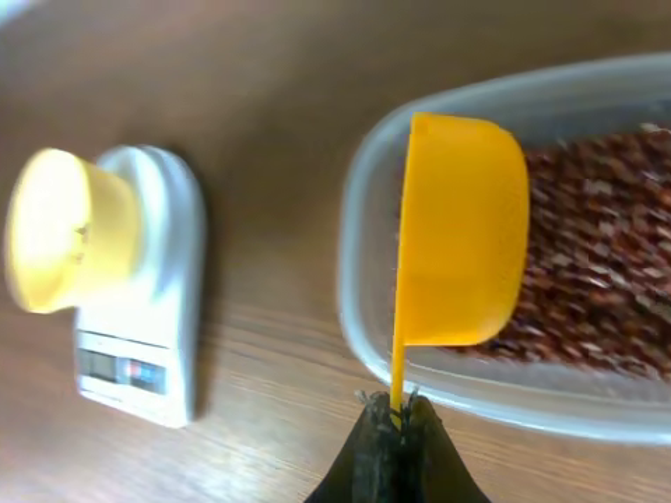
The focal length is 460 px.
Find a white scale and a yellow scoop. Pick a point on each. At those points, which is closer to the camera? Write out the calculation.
White scale: pixel (137, 323), depth: about 36.4 cm
Yellow scoop: pixel (463, 208), depth: about 10.2 cm
Comparison: 10.2 < 36.4
Closer: yellow scoop
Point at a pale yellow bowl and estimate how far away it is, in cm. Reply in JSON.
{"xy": [71, 221], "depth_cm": 38.1}
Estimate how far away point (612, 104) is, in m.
0.16
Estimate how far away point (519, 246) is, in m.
0.11
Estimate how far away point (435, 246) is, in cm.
10.0
